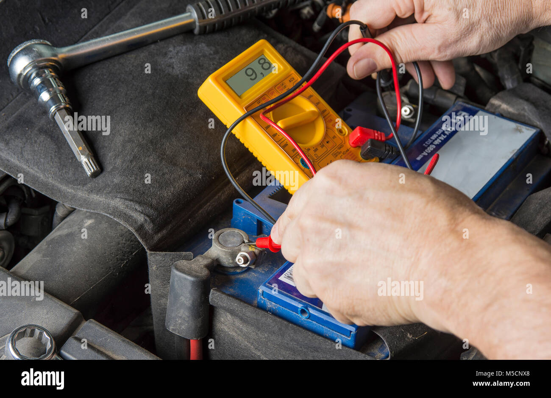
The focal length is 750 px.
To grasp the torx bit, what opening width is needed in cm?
1.2 centimetres.
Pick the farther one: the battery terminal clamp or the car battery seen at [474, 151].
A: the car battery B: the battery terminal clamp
A
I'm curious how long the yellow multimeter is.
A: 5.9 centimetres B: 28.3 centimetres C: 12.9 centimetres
C
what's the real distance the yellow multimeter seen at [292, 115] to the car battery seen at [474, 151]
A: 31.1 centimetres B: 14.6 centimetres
B
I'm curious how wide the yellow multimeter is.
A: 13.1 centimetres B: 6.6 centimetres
B
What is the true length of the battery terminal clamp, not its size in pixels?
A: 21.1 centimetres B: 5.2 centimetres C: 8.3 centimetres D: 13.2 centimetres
C
